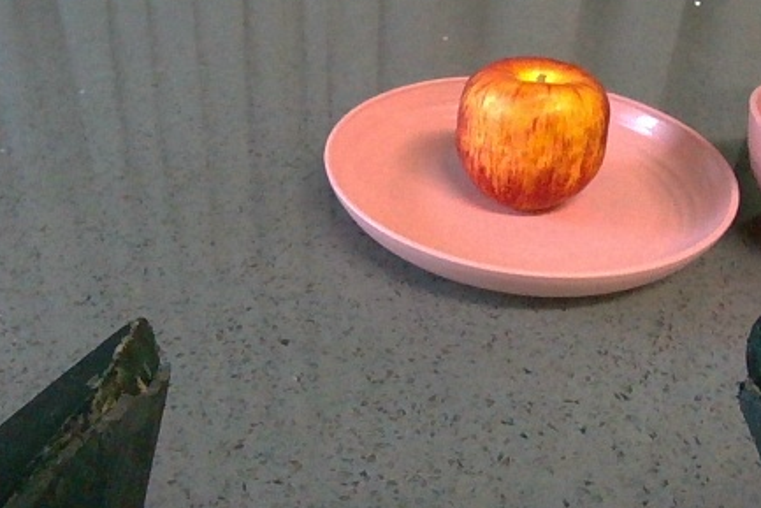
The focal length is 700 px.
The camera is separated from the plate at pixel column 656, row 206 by 32.9 cm.
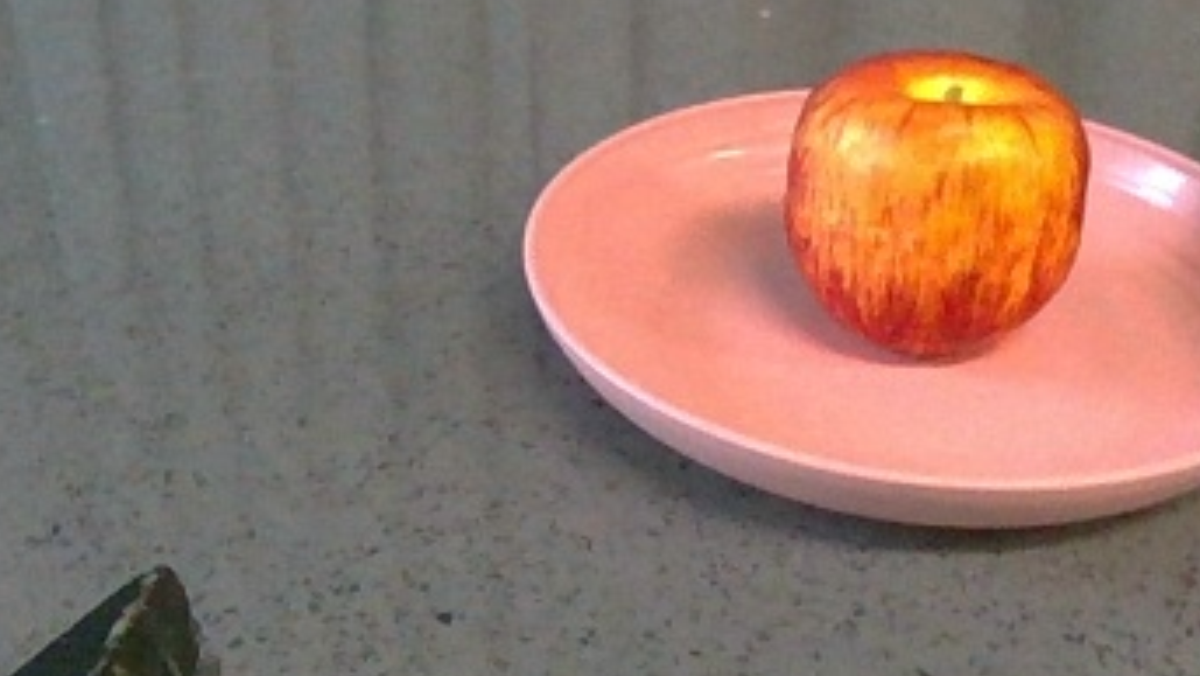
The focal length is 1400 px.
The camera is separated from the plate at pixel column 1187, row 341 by 33.1 cm.
